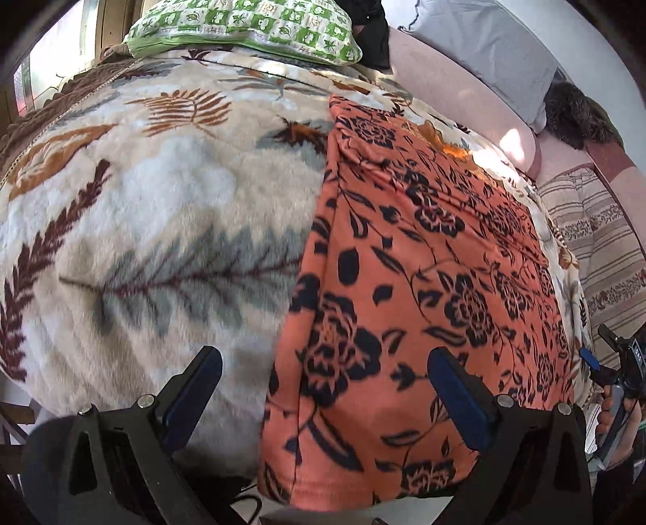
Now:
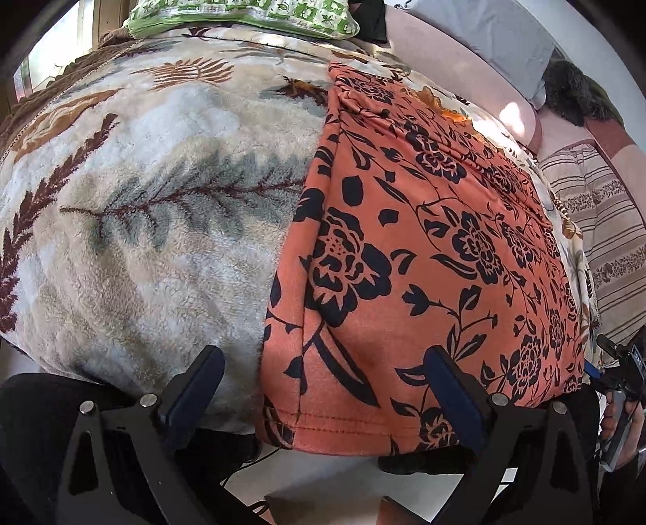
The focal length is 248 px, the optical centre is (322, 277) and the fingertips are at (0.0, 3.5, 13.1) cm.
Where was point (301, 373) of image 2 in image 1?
[297, 449]
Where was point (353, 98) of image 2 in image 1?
[353, 147]
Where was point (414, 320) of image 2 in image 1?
[400, 394]
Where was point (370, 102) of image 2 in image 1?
[371, 150]
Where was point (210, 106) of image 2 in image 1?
[204, 163]
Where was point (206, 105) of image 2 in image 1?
[200, 162]
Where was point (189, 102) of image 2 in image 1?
[183, 158]
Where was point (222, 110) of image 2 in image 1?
[217, 168]
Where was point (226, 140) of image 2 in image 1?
[221, 210]
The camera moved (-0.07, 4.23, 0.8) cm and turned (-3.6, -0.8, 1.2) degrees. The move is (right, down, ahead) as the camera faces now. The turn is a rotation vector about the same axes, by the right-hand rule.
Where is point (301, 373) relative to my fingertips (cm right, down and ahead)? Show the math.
Match in image 1: (297, 449)
Lens distortion: too large to triangulate
Depth by eye ≈ 10.9 cm
Right of the camera ≈ -0.9 cm
Down from the camera ≈ 4.4 cm
From the fingertips = (right, down, depth) - fingertips = (-0.9, 4.4, 10.9) - (0.0, 3.5, 13.1) = (-0.9, 0.9, -2.2) cm
Would closing now pinch that exact spot? yes
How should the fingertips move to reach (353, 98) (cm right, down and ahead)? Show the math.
Match in image 1: (353, 147)
Lens distortion: too large to triangulate
Depth by eye ≈ 21.2 cm
Right of the camera ≈ 3.3 cm
Down from the camera ≈ -19.1 cm
From the fingertips = (right, down, depth) - fingertips = (3.3, -19.1, 21.2) - (0.0, 3.5, 13.1) = (3.3, -22.6, 8.1) cm
Would closing now pinch that exact spot? no
